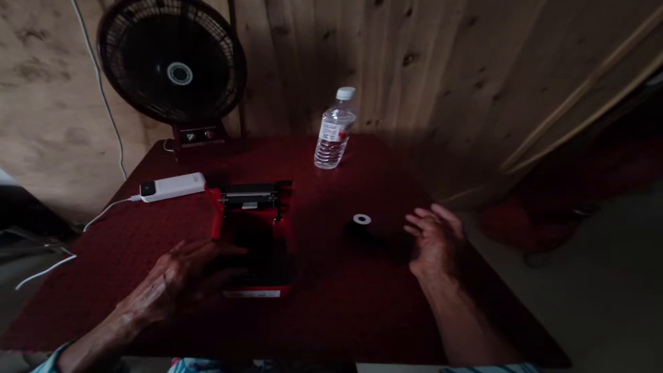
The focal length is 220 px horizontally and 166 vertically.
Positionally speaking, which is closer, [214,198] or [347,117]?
[214,198]

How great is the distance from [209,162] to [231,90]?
0.244 m

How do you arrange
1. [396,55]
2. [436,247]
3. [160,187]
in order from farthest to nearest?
[396,55] > [160,187] > [436,247]

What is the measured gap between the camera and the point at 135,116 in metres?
0.676

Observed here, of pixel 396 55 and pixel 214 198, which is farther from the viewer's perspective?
pixel 396 55

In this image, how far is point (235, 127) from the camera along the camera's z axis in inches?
30.75

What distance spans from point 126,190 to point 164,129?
1.555ft

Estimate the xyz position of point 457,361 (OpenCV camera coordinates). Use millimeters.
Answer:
(140, 266, 284)

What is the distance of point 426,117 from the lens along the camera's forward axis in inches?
40.90

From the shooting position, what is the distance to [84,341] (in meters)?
0.127

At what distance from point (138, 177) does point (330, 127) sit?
0.501 m

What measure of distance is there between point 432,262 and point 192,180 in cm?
47.9

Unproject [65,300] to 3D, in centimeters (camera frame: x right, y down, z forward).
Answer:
(-38.7, 22.5, 20.2)

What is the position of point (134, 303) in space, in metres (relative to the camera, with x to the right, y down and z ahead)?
(-0.175, 0.143, 0.145)

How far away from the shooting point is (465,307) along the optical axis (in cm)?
31.2

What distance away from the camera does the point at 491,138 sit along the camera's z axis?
1.224 meters

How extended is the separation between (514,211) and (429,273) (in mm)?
1367

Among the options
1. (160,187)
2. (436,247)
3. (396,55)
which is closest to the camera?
(436,247)

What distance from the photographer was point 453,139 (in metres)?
1.152

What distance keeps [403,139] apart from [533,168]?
0.792 metres

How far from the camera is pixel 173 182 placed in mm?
426

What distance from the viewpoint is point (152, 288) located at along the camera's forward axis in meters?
0.151
